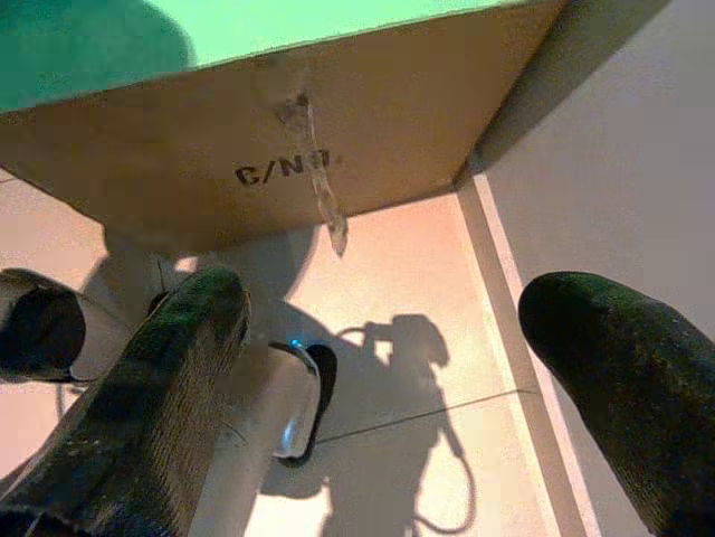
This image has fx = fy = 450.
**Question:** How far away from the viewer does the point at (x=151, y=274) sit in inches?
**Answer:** 28.1

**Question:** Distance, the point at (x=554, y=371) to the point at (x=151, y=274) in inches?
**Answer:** 28.3

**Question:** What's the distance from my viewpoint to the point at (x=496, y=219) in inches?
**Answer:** 26.6

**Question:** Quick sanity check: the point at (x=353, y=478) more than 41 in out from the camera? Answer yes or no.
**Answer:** No

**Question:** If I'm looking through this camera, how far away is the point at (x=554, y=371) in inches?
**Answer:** 3.7

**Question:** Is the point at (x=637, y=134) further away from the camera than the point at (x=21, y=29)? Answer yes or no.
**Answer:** Yes

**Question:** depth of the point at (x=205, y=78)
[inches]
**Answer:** 11.0

